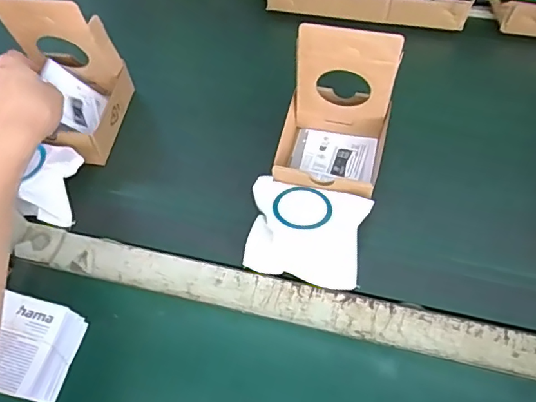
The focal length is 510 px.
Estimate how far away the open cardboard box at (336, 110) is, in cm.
47.9
